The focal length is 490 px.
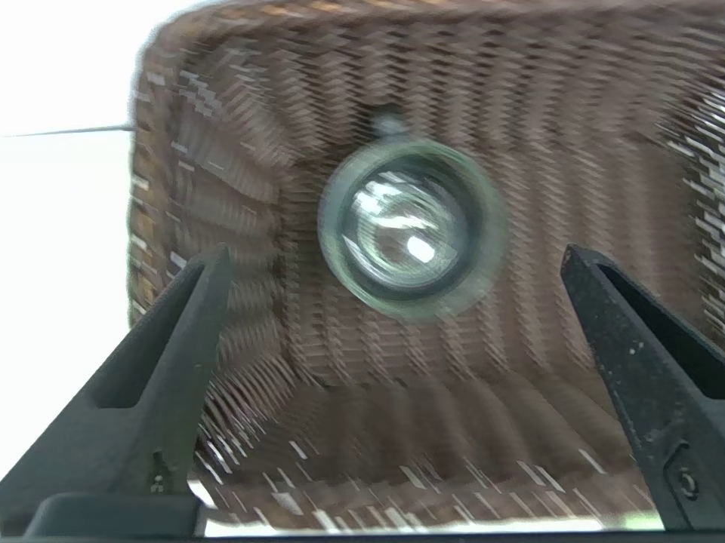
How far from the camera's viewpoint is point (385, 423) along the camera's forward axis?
0.745ft

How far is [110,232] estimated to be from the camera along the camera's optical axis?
300mm

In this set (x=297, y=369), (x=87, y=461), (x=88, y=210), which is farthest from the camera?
(x=88, y=210)

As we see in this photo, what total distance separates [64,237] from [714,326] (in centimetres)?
38.7

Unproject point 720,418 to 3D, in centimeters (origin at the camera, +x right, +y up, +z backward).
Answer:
(5.3, -2.2, -7.2)

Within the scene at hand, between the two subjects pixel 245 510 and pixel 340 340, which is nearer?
pixel 245 510

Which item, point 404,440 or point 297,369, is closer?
point 404,440

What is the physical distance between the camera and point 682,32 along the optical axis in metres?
0.21

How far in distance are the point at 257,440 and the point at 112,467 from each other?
15.0 centimetres

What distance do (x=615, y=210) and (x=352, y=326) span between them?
16.7 centimetres

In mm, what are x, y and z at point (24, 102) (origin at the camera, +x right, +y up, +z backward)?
(-221, 111, -315)

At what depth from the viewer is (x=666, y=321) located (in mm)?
95

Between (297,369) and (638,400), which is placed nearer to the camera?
(638,400)

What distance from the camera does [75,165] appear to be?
0.31 metres

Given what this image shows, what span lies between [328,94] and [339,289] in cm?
10.7

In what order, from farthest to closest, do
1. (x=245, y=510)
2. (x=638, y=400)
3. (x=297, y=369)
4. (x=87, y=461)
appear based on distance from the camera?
(x=297, y=369), (x=245, y=510), (x=638, y=400), (x=87, y=461)

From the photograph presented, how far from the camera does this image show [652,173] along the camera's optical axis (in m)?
0.29

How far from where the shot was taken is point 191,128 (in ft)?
0.70

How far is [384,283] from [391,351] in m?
0.04

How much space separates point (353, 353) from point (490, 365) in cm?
7.7

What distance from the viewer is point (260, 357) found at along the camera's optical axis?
9.94 inches

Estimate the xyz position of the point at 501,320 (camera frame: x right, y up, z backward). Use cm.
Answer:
(7.9, -2.8, -27.6)

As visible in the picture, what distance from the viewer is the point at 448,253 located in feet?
0.88
